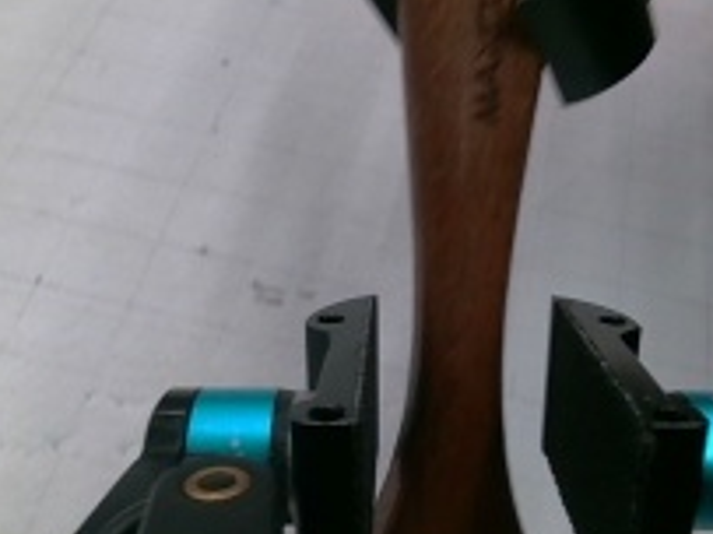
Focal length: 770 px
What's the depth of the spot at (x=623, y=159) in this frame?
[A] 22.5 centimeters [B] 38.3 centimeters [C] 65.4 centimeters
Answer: [A]
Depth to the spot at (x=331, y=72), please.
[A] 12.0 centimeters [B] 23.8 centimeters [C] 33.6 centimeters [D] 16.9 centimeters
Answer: [B]
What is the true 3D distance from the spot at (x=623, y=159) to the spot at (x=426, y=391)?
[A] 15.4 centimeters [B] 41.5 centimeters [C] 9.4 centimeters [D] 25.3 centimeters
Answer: [A]
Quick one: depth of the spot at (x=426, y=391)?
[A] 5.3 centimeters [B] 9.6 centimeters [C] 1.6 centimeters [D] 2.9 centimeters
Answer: [B]
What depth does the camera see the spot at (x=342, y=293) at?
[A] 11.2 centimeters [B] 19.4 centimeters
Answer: [B]
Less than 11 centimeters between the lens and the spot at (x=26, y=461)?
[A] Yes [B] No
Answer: [B]
